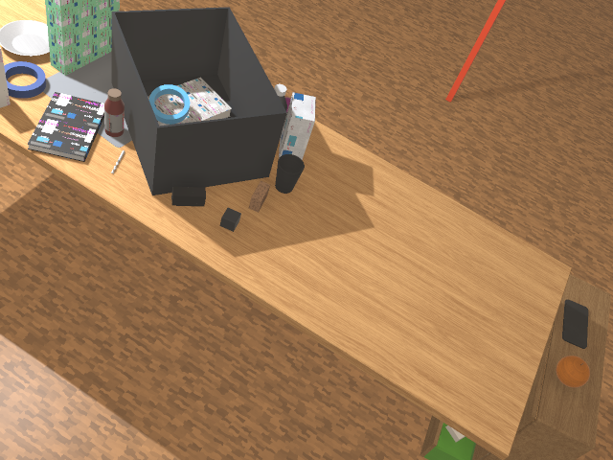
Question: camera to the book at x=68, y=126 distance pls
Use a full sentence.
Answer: Seen from the camera, the book at x=68, y=126 lies at a depth of 5.1 ft.

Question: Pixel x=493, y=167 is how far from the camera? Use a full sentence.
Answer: The distance between the lens and pixel x=493, y=167 is 10.4 ft.

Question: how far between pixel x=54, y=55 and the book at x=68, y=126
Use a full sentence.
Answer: A straight line from pixel x=54, y=55 to the book at x=68, y=126 would be 0.8 ft long.

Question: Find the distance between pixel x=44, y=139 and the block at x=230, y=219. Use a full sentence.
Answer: In the real scene, pixel x=44, y=139 and the block at x=230, y=219 are separated by 1.6 ft, point to point.

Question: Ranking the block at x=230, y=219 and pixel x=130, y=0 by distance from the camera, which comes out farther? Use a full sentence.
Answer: Ranking the block at x=230, y=219 and pixel x=130, y=0 by depth, the farther comes out as pixel x=130, y=0.

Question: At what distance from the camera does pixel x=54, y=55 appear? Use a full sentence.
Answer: The distance from the camera to pixel x=54, y=55 is 5.4 ft.

